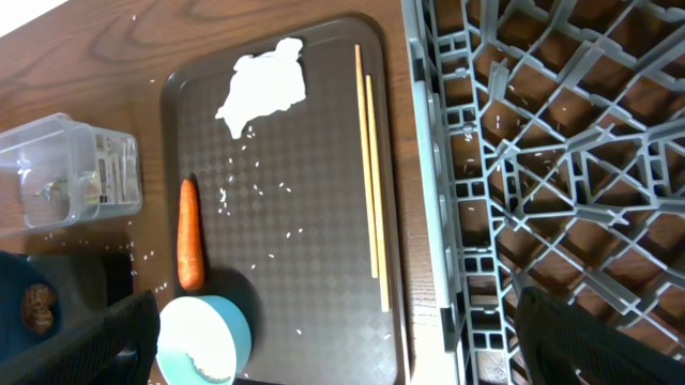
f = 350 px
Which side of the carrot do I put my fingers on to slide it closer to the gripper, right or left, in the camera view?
Left.
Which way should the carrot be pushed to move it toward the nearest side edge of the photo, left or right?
Left.
